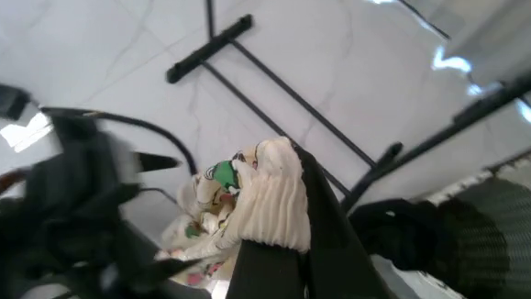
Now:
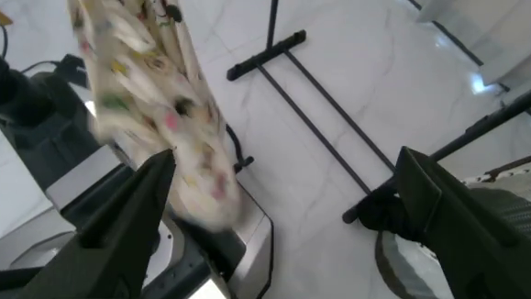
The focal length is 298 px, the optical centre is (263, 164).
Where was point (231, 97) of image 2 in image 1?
[175, 103]
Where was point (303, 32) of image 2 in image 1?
[249, 17]
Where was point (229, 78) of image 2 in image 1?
[170, 81]
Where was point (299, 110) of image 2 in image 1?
[256, 109]
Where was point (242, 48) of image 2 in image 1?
[181, 42]
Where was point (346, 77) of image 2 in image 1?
[304, 64]
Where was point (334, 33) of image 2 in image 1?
[284, 14]
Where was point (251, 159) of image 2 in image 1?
hidden
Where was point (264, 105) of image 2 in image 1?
[215, 108]
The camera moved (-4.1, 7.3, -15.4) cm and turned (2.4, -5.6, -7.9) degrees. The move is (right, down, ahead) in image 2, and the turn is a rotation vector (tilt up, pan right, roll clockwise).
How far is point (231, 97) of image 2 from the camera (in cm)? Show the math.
In image 1: (175, 103)
Lens distortion: small
With the camera's turn undone = (175, 103) rotated by (-2.4, 5.6, 7.9) degrees = (214, 108)
Disparity in x = 214 − 231 = -17 px
Pixels from centre = 214 − 263 = -49 px
Depth = (focal length × move right − pixels from centre × move ahead) / disparity = (298 × (-4.1) − (-49) × (-15.4)) / (-17) = (-1221.8 − 754.6) / (-17) = -1976.4 / (-17) = 116.3 cm
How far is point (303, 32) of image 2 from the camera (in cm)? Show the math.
In image 1: (249, 17)
Lens distortion: small
With the camera's turn undone = (249, 17) rotated by (-2.4, 5.6, 7.9) degrees = (297, 33)
Disparity in x = 297 − 303 = -6 px, too small to triangulate
Estimated depth ≈ 127.0 cm
